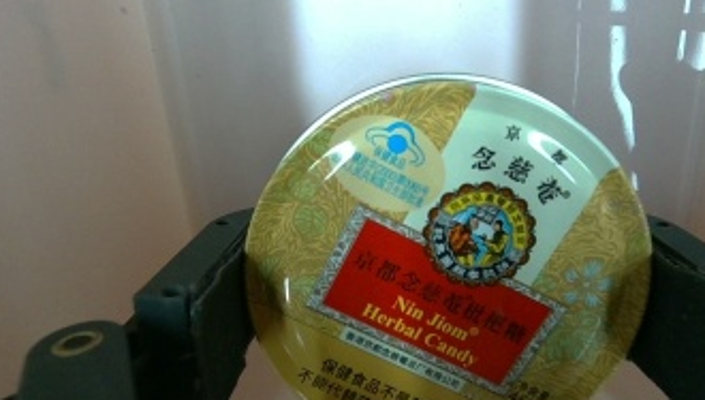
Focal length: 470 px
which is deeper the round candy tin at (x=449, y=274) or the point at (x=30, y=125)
the point at (x=30, y=125)

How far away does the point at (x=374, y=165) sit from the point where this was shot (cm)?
6.8 cm

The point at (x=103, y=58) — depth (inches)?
4.9 in

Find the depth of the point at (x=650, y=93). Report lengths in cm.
11.3 cm

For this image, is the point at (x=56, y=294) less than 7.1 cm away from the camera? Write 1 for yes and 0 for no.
0

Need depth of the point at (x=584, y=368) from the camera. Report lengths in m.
0.073 m

